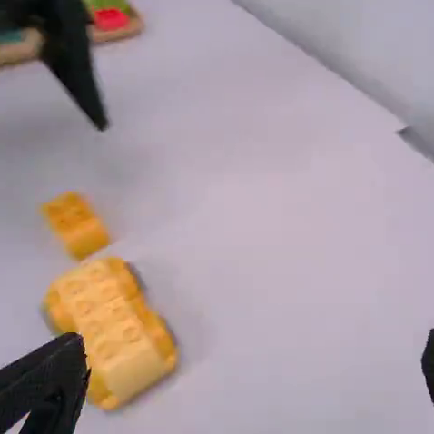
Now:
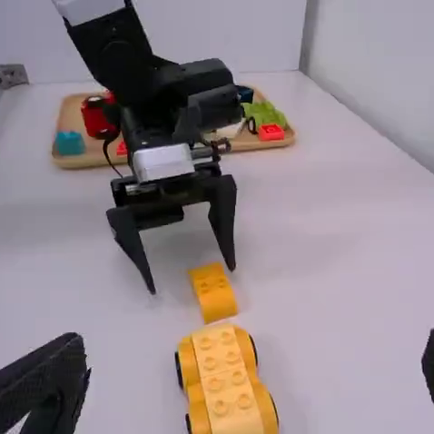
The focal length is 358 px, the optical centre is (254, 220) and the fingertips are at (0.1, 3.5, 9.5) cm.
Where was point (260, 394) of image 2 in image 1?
[148, 322]
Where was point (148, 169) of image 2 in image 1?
out of view
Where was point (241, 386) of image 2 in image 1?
[123, 321]
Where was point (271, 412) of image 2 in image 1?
[165, 336]
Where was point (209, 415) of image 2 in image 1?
[94, 360]
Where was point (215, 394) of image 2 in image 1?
[96, 338]
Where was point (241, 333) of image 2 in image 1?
[116, 264]
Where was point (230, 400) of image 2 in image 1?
[114, 339]
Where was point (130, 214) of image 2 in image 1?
out of view
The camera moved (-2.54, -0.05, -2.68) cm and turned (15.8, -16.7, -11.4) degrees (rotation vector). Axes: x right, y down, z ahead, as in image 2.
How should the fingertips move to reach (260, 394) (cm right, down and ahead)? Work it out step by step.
In image 1: (148, 322)
Lens distortion: small
Without the rotation = (148, 322) rotated by (-15.8, 16.7, 11.4) degrees = (220, 417)
Parallax in x = 220 - 260 = -40 px
Pixels from centre = 220 - 254 = -34 px
Depth = (focal length * move right - pixels from centre * move ahead) / parallax = (358 * (-2.54) - (-34) * (-2.68)) / (-40) = (-909.32 - 91.12) / (-40) = -1000.44 / (-40) = 25.0 cm
Right of the camera ≈ 0.4 cm
Down from the camera ≈ 12.3 cm
Offset = (right, down, depth) - fingertips = (0.4, 12.3, 25.0) - (0.1, 3.5, 9.5) = (0.3, 8.8, 15.5) cm
Between the fingers? no
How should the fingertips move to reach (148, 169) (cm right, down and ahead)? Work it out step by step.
In image 1: out of view, so can't triangulate
Depth ≈ 25.6 cm
Right of the camera = (x - centre x) * depth / focal length = (148 - 254) * 25.6 / 358 = -7.6 cm
Down from the camera = (y - centre y) * depth / focal length = (169 - 220) * 25.6 / 358 = -3.6 cm
Offset = (right, down, depth) - fingertips = (-7.6, -3.6, 25.6) - (0.1, 3.5, 9.5) = (-7.7, -7.1, 16.1) cm
Between the fingers? no
